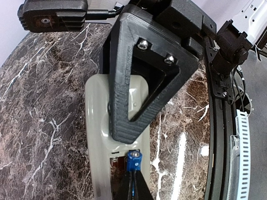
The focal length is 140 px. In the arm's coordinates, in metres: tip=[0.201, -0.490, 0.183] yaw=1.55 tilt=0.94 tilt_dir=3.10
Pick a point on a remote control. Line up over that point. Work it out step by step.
Remote control: pixel (98, 138)
Where the gripper would land: (133, 176)
Error right in the image ≈ -0.024 m
Error up in the image ≈ 0.026 m
Image right, in the arm's axes = (cos(yaw), sin(yaw)) = (cos(1.55), sin(1.55)) = (0.021, 1.000)
Image up, in the arm's axes = (-sin(yaw), cos(yaw)) = (-1.000, 0.021)
Move = error right · image right + error up · image up = -0.024 · (0.021, 1.000) + 0.026 · (-1.000, 0.021) = (-0.027, -0.023) m
Goal = tip + move = (0.201, -0.490) + (-0.027, -0.023) = (0.174, -0.513) m
Length of the move = √((-0.027)² + (-0.023)²) = 0.035 m
Lined up already (within 0.02 m)? 0.035 ≥ 0.02, so no
